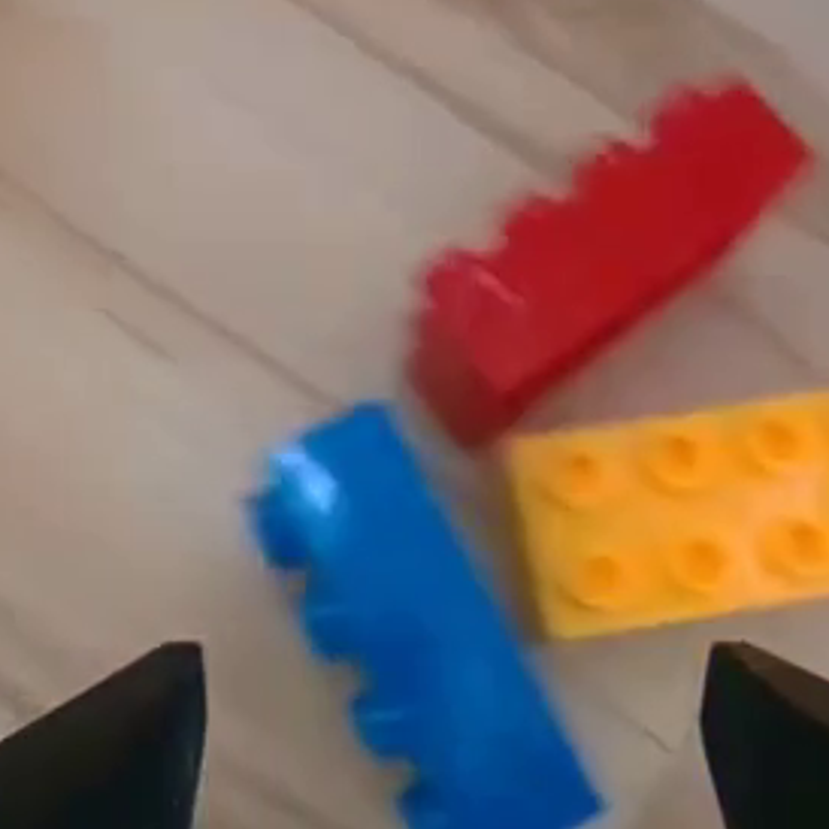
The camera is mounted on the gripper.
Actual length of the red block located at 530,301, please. It's 7.3 cm long.
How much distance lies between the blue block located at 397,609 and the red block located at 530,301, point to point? Straight line: 5.2 cm.
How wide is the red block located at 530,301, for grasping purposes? It measures about 2.2 cm.
